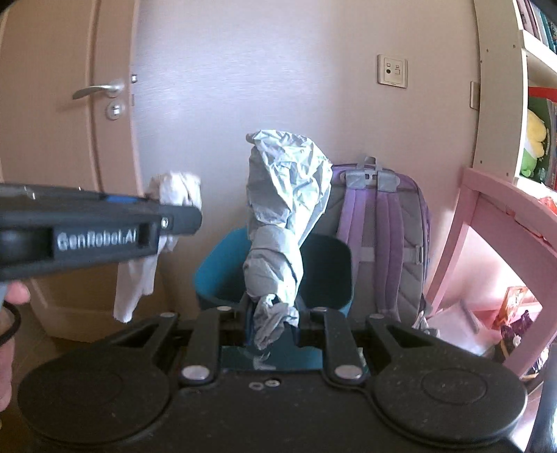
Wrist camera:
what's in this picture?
a black gripper is in front of some crumpled, shiny pale material and a bin, with a backpack against the wall, a door on the left and a table and shelves on the right.
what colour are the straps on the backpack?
they're purple.
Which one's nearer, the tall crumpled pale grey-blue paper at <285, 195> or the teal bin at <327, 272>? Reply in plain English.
Comparing how far the tall crumpled pale grey-blue paper at <285, 195> and the teal bin at <327, 272> are from the camera, the nearer is the tall crumpled pale grey-blue paper.
